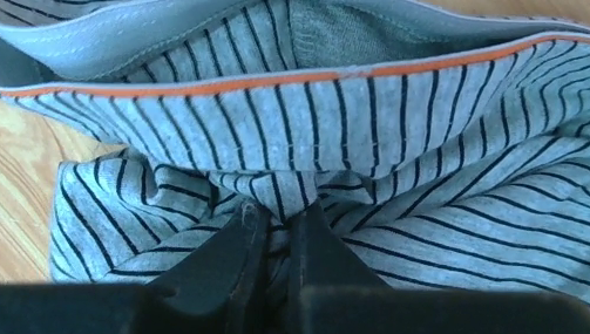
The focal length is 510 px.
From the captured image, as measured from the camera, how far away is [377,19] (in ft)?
0.457

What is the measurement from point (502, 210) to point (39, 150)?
150 millimetres

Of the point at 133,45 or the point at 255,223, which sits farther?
the point at 133,45

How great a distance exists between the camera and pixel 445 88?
0.116m

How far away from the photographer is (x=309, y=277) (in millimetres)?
83

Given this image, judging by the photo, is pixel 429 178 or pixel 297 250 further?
pixel 429 178

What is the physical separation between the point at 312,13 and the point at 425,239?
0.239 ft

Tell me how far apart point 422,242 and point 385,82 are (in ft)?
0.191

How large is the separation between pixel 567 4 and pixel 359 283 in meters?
0.115

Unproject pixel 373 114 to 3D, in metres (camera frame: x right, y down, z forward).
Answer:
(0.018, -0.012, 0.116)

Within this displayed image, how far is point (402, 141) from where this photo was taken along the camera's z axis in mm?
125

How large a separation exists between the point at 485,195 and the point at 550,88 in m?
0.035

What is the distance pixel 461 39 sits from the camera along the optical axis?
137 mm

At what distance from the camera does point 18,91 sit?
0.412 ft

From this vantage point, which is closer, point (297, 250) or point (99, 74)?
point (297, 250)

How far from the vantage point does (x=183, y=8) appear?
5.10 inches

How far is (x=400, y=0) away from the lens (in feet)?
0.412

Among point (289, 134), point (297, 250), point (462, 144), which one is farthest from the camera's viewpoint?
point (462, 144)

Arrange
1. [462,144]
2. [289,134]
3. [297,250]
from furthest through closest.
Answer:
[462,144], [289,134], [297,250]

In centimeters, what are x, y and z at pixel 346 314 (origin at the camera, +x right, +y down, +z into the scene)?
(0.3, 1.0, 3.3)

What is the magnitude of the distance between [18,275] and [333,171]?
12.6 centimetres

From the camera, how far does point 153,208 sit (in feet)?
0.466

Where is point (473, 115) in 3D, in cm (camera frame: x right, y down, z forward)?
(4.7, -1.4, 13.0)
